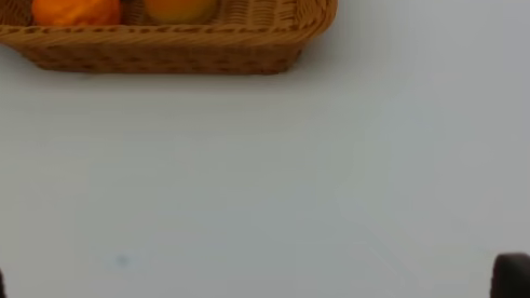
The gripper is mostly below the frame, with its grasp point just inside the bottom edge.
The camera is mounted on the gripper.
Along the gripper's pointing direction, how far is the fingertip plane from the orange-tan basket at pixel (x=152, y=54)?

Approximately 0.413 meters

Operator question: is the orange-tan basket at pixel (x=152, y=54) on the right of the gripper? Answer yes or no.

No

